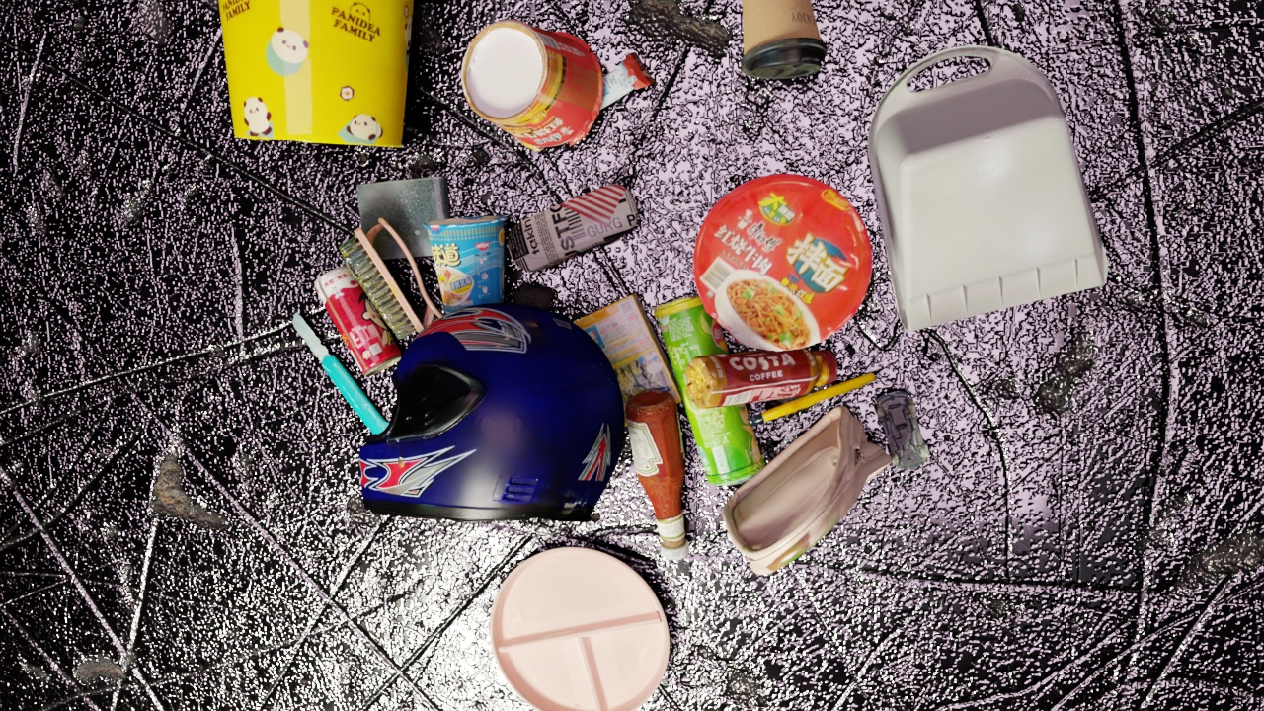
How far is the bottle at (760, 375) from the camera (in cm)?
99.7
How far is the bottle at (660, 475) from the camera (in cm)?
105.9
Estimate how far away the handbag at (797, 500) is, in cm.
95.4
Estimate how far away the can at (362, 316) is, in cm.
112.6
